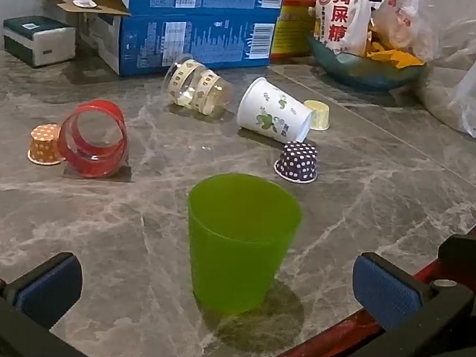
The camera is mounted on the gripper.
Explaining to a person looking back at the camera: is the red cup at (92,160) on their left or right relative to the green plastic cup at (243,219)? right
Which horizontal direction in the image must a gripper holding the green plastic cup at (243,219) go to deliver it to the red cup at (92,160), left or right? left
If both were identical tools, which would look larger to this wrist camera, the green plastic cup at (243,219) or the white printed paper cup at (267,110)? the green plastic cup
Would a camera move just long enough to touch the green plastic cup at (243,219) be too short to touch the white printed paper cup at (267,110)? yes
